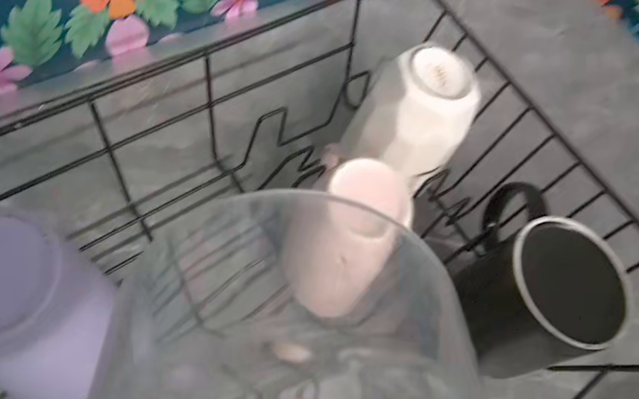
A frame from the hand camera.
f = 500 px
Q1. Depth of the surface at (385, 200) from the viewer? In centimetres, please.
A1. 30.7

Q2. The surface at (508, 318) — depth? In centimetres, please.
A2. 32.3

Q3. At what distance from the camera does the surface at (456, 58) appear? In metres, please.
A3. 0.360

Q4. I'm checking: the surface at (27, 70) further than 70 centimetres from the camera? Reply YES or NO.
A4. NO

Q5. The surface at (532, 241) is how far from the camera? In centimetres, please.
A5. 32.6

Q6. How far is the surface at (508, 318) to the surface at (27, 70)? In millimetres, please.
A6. 440

